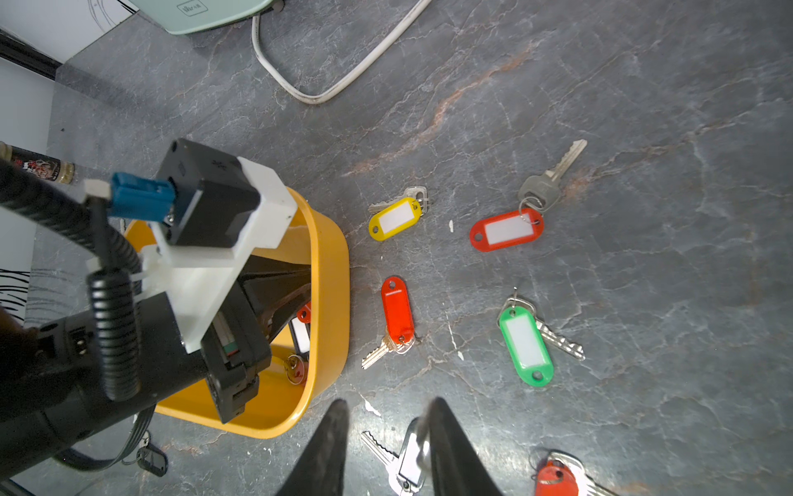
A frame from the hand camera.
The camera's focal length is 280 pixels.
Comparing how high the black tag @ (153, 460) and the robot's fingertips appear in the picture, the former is lower.
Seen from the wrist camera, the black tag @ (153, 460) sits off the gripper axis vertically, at 259 millimetres down.
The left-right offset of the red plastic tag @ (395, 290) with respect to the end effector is 3 millimetres to the right.
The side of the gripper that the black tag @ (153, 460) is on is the left.
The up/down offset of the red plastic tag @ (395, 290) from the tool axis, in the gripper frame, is 42 millimetres down.
